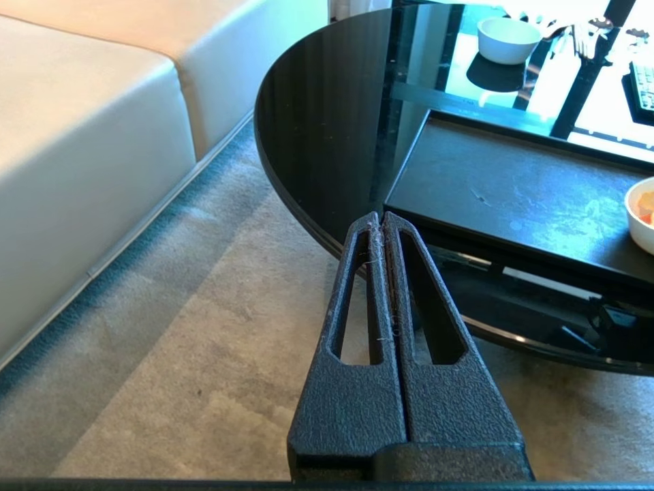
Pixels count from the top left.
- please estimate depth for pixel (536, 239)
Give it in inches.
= 20.5
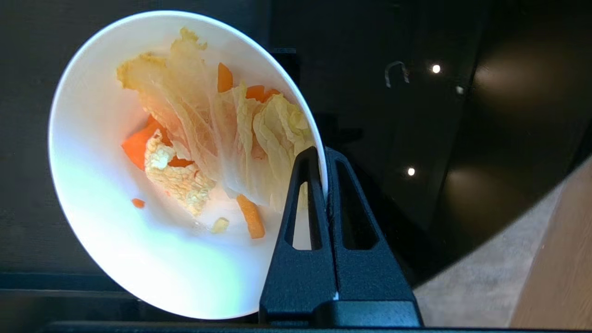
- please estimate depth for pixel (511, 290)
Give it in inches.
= 30.6
